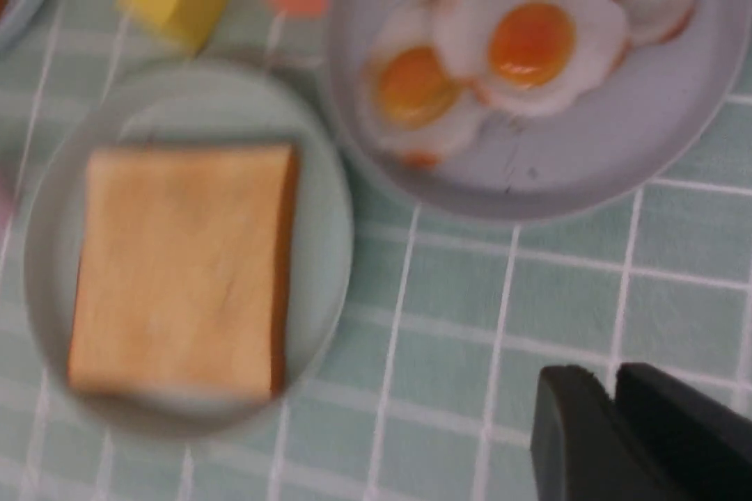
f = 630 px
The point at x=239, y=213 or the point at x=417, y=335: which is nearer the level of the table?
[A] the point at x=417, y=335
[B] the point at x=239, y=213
[A]

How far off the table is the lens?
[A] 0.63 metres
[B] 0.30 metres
[B]

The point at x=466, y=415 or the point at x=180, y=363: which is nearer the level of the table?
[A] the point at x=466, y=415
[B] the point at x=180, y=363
[A]

